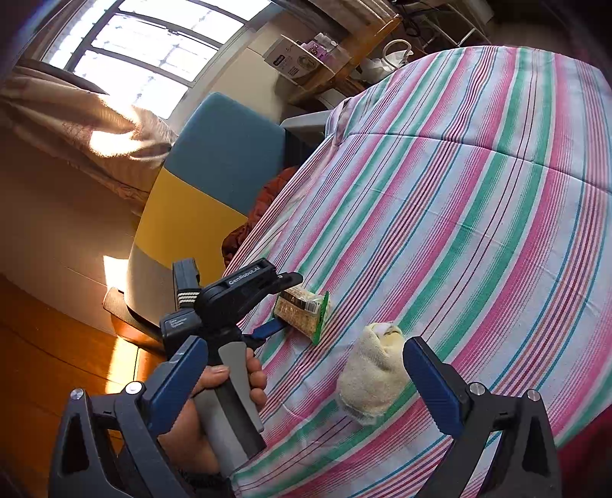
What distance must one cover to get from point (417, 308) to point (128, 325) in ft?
5.41

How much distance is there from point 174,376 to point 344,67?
821mm

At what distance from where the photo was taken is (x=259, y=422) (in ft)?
0.48

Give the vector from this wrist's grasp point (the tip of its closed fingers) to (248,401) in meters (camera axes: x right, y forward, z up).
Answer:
(-0.045, 0.027, -0.066)

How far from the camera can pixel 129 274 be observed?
2.995ft

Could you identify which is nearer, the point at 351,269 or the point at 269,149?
the point at 351,269

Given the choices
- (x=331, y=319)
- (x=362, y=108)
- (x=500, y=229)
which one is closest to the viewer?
(x=500, y=229)

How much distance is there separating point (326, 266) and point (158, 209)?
84.4 centimetres

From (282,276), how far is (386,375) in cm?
14.8

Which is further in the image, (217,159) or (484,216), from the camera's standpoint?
(217,159)

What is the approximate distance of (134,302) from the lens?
969 mm

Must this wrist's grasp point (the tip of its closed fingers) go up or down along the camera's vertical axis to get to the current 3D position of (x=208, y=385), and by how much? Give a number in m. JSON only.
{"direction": "down", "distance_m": 0.051}

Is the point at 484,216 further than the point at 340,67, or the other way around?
the point at 340,67

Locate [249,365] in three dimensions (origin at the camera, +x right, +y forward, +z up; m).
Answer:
(-0.048, 0.188, -0.084)

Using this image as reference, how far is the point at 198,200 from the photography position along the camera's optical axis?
822 millimetres

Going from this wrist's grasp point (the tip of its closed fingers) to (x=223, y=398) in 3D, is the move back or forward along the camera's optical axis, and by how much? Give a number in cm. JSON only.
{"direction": "forward", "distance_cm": 2.0}

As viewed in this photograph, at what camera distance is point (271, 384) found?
29.6 centimetres

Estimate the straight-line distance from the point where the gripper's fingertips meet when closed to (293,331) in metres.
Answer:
0.18

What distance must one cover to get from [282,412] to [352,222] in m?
0.26

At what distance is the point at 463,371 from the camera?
130 millimetres

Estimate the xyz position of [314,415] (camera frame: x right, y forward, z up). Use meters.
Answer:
(0.011, 0.219, -0.158)

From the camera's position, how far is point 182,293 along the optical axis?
0.18 meters

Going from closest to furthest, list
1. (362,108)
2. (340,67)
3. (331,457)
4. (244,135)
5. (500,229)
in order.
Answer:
(500,229)
(331,457)
(362,108)
(340,67)
(244,135)

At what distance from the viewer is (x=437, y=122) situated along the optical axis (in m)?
0.22

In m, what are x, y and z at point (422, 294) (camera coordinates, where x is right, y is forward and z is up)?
(0.102, 0.184, -0.022)

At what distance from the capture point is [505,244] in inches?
5.30

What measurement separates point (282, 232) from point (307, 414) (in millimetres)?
307
